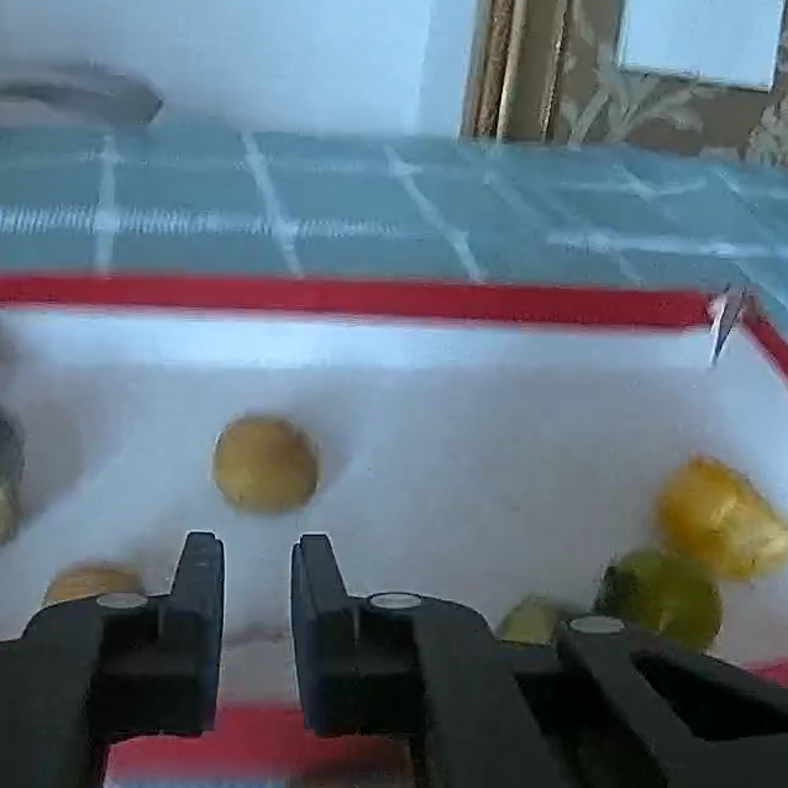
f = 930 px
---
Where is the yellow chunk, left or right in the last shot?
Right
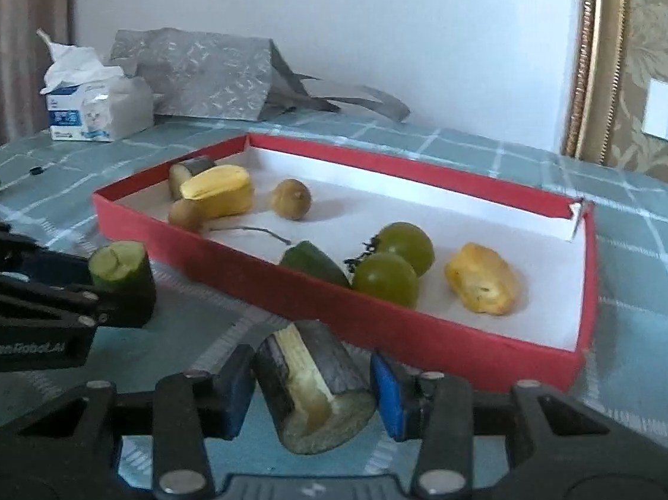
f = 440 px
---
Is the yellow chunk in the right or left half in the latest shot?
Left
